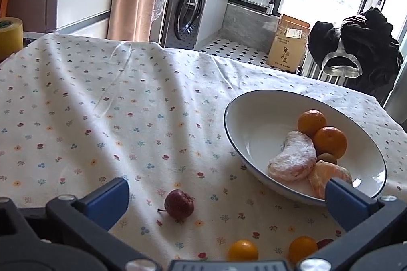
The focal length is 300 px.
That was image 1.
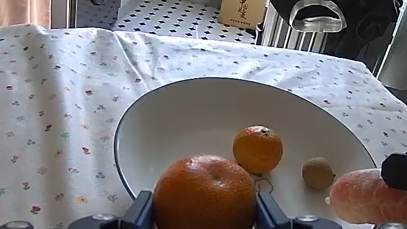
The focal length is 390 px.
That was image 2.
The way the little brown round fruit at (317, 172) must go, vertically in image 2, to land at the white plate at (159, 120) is up.
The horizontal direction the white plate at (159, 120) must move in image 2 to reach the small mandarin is right.
